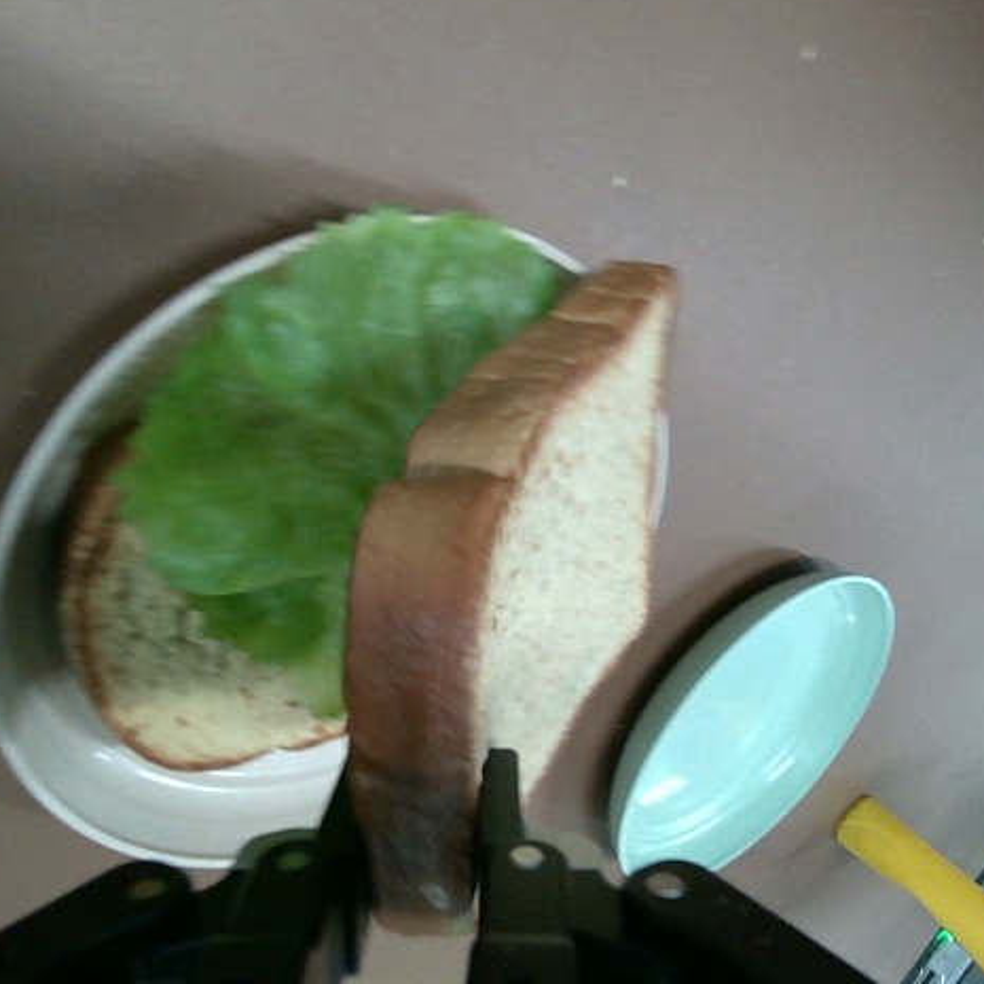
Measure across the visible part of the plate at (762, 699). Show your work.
Real size ~ 19.3 cm
Edge pixels: (628, 870), (863, 576)
Apparent size = sqrt((863 - 628)**2 + (870 - 576)**2) = 376 px
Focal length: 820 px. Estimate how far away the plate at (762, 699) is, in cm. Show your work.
Depth = focal length * real size / apparent size = 820 * 19.3 / 376 = 42.1 cm
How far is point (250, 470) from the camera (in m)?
0.167
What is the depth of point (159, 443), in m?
0.169
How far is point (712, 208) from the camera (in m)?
0.268
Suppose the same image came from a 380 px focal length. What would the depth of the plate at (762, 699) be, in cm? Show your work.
Depth = focal length * real size / apparent size = 380 * 19.3 / 376 = 19.5 cm
